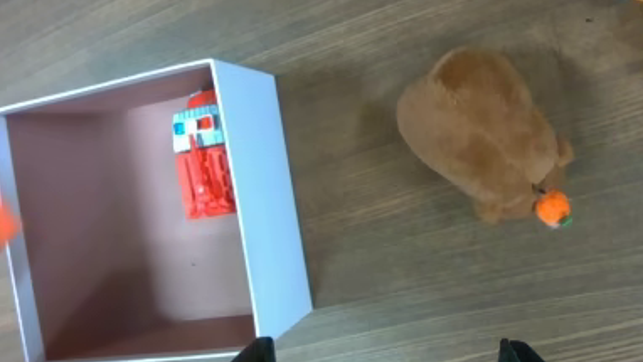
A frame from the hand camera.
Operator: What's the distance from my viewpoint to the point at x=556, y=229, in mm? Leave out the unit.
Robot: 372
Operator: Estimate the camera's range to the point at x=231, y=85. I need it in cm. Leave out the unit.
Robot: 37.2
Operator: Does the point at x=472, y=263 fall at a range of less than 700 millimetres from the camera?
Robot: yes
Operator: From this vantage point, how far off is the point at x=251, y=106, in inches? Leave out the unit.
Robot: 15.6
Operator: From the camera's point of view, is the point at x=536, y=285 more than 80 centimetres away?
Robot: no
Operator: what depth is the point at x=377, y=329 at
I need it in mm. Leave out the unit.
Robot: 425
